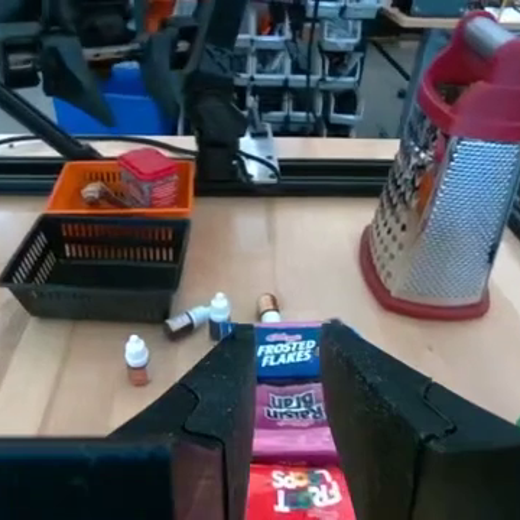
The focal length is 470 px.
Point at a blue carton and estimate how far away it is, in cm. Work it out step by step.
Pixel: (285, 340)
Opposite edges: (287, 322), (287, 379)
Size in the image = 379 - 322 = 57 px
Actual size: about 3.2 cm
Distance = focal length * actual size / size in the image = 470 * 3.2 / 57 = 26.4 cm
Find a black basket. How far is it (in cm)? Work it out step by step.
Pixel: (96, 266)
Opposite edges: (8, 265), (181, 271)
Size in the image = sqrt((181 - 8)^2 + (271 - 265)^2) = 173 px
Actual size: about 16.5 cm
Distance = focal length * actual size / size in the image = 470 * 16.5 / 173 = 44.8 cm
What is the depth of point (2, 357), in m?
0.40
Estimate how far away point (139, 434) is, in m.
0.06
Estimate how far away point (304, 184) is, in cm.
61.4
